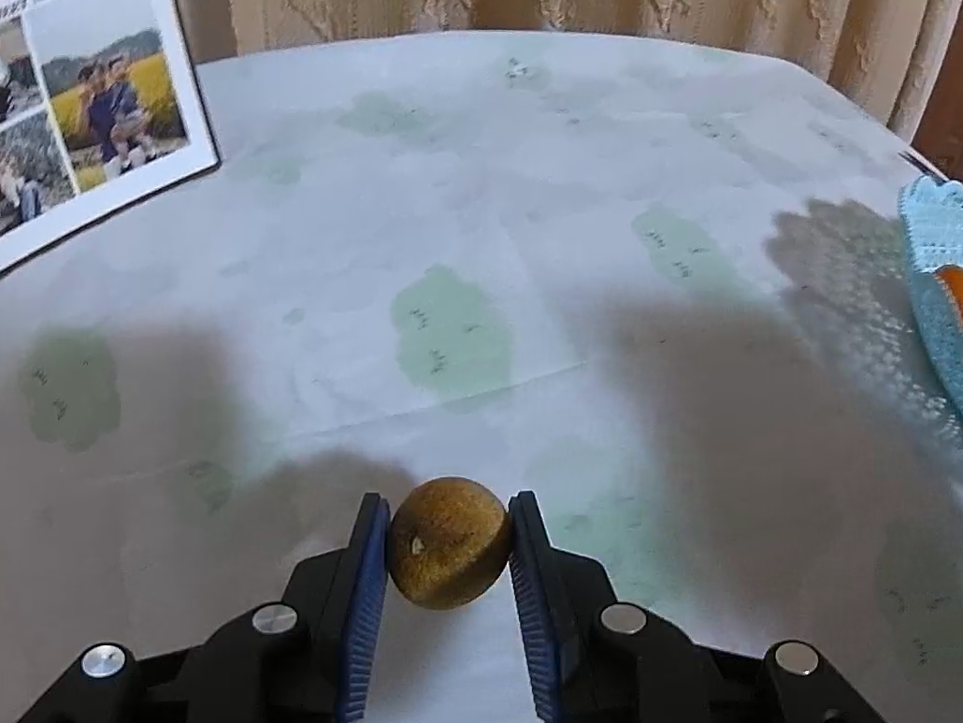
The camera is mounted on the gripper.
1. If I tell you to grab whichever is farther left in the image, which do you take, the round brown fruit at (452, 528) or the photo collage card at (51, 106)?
the photo collage card
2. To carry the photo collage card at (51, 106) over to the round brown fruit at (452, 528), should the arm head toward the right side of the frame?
yes
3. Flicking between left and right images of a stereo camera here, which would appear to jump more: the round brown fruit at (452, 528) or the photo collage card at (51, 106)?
the round brown fruit
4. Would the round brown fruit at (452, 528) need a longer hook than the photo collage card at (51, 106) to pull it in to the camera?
no
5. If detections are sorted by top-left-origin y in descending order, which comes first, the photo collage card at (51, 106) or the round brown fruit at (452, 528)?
the round brown fruit
